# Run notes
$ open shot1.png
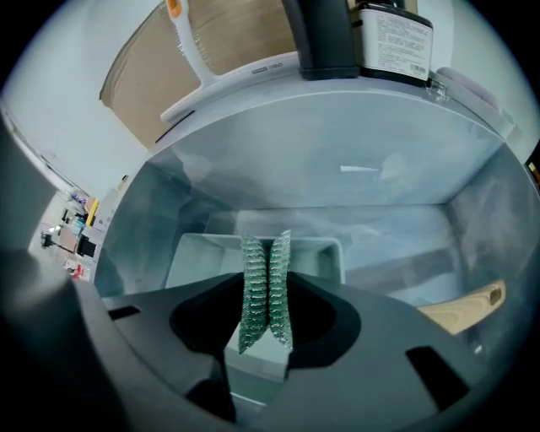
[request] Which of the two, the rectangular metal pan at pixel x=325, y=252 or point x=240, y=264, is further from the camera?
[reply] Point x=240, y=264
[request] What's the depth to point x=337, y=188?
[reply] Approximately 12.3cm
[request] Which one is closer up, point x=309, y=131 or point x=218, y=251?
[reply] Point x=309, y=131
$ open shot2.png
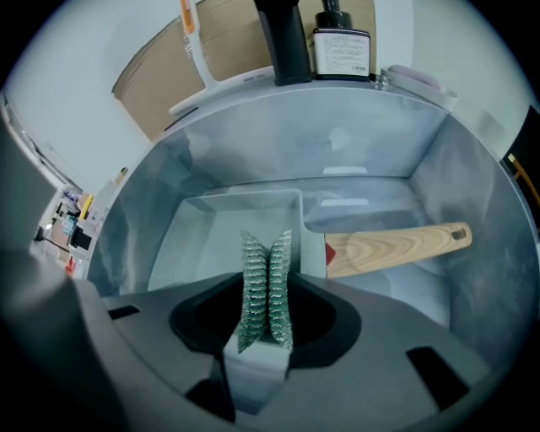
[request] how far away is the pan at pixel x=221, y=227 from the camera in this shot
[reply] Approximately 19.4cm
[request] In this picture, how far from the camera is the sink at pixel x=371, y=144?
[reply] Approximately 12.7cm
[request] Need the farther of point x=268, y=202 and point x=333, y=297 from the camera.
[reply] Point x=268, y=202
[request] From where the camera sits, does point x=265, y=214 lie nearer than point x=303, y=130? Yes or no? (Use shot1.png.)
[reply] No
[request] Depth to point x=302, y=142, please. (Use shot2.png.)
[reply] Approximately 14.7cm
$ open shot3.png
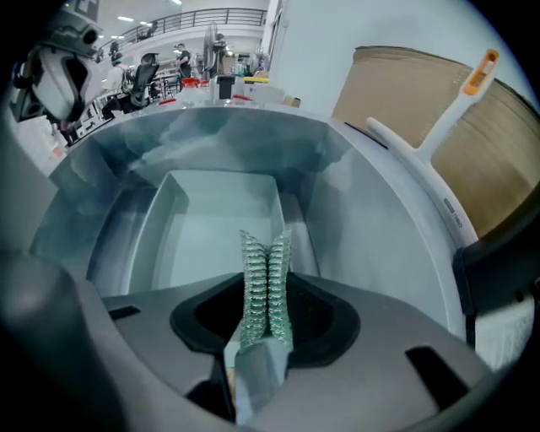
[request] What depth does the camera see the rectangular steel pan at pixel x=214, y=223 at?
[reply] Approximately 17.0cm
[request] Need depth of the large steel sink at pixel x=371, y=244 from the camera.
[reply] Approximately 8.5cm
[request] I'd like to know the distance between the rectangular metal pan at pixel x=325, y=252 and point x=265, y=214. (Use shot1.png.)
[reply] Approximately 9.5cm
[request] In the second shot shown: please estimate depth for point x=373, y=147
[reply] Approximately 13.0cm
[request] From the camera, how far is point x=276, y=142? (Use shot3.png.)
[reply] Approximately 14.9cm
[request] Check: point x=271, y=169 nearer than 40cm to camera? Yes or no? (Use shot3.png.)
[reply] Yes
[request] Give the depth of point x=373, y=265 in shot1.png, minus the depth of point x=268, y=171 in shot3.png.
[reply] -7.3cm
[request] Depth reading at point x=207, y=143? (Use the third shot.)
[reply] Approximately 13.7cm
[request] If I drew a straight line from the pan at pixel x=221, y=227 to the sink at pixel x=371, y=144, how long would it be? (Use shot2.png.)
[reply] Approximately 24.6cm
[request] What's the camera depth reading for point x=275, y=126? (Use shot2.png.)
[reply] Approximately 13.4cm
